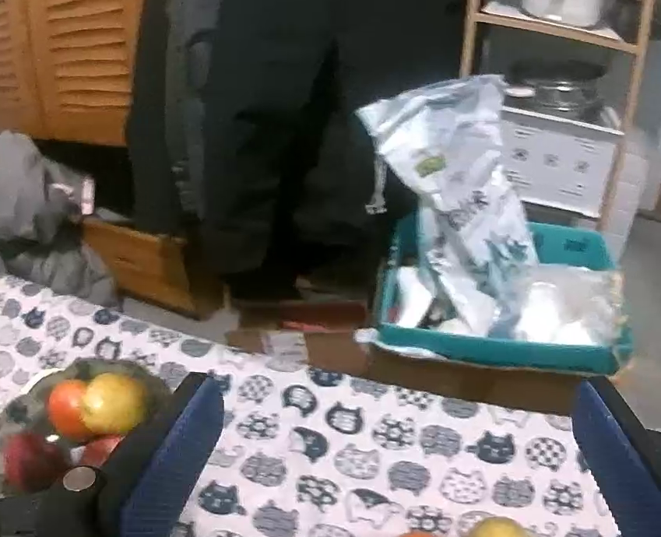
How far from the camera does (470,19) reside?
67.1 cm

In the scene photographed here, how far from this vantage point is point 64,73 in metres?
0.833

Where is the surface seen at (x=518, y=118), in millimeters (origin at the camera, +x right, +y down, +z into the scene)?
(298, -242, 703)

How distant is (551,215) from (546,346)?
31.9 centimetres

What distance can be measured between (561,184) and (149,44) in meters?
0.715

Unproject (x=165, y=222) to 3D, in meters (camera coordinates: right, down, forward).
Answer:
(-0.289, -0.078, 0.803)

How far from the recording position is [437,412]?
45.5 centimetres

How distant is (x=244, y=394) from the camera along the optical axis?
487 mm

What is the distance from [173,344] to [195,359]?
0.122ft

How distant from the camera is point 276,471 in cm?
40.7

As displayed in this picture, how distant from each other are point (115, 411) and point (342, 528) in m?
0.233

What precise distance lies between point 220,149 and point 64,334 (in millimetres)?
330

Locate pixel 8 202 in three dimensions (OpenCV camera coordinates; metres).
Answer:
(-0.668, -0.125, 0.822)

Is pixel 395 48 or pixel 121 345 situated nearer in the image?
pixel 121 345

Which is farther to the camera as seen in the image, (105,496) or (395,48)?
(395,48)

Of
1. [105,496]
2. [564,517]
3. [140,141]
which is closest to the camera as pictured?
[105,496]

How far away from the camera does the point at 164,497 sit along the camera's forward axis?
8.5cm

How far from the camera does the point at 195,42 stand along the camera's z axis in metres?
0.608

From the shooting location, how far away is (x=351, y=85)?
0.623 metres

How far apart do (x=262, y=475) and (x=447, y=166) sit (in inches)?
17.03

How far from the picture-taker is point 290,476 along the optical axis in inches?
16.00

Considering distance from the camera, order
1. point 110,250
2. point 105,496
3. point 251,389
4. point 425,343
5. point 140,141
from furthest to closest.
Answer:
point 110,250 > point 140,141 > point 425,343 > point 251,389 > point 105,496
